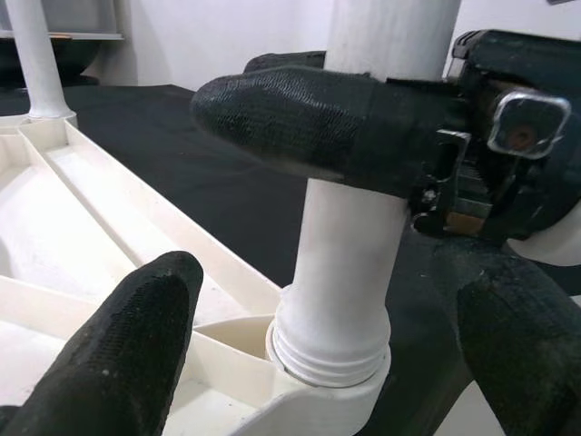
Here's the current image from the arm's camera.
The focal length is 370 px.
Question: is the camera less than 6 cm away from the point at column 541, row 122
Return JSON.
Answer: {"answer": false}

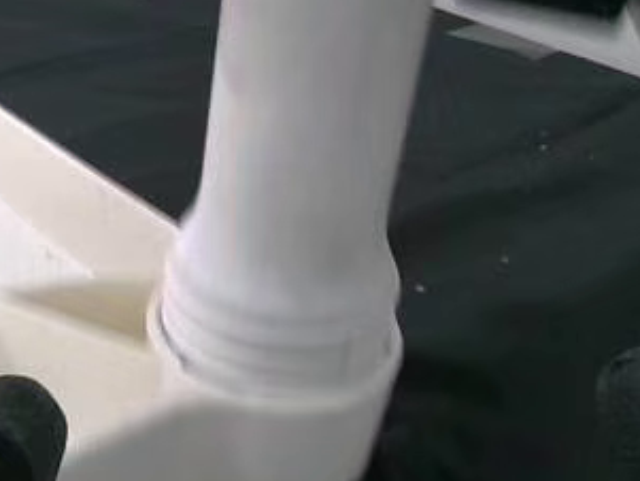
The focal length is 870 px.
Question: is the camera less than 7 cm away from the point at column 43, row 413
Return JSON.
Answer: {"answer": false}

